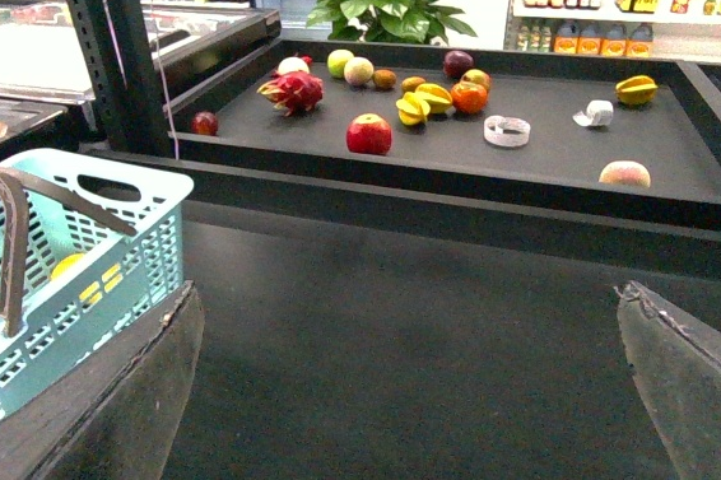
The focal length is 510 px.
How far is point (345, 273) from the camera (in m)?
0.737
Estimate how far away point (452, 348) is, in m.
0.617
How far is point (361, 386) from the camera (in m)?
0.575
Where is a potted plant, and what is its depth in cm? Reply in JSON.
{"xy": [390, 3], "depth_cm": 218.2}
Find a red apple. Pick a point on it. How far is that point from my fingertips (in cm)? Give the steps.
Where the fingertips would meet: at (398, 294), depth: about 10.0 cm
Red apple: at (371, 130), depth: about 102.3 cm
Ahead = object depth - fingertip depth = 102.3 - 10.0 = 92.3 cm
Right of the fingertips: about 1.7 cm
Down from the fingertips: about -12.3 cm
Distance = sqrt(ahead^2 + right^2 + down^2) = sqrt(92.3^2 + 1.7^2 + (-12.3)^2) = 93.1 cm
